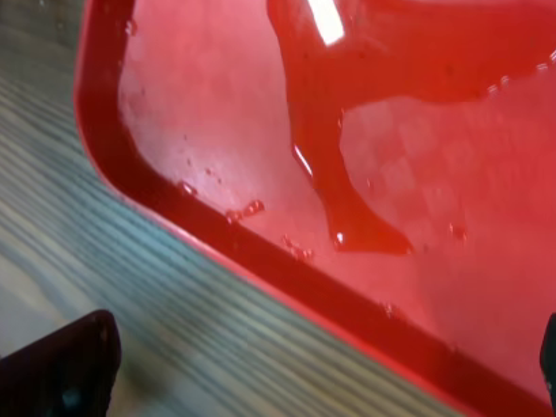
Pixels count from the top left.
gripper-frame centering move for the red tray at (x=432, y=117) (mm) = right by 38, then up by 20
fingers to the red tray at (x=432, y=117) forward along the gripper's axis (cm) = 9
